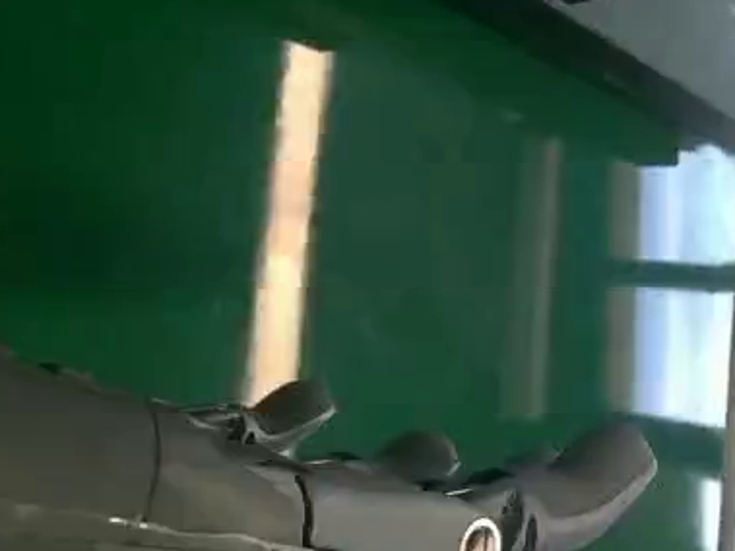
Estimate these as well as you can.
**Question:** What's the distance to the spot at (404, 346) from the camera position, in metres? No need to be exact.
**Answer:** The spot at (404, 346) sits about 0.42 metres away.

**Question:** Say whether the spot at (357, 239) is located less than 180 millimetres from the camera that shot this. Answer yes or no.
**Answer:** No

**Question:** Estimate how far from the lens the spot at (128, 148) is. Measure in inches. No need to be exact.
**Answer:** Roughly 13 inches.

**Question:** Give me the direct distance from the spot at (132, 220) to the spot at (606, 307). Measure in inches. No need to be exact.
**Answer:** About 13 inches apart.

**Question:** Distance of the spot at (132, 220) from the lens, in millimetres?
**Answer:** 322 millimetres.

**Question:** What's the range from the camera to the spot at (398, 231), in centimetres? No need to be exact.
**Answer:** 41 centimetres or so.

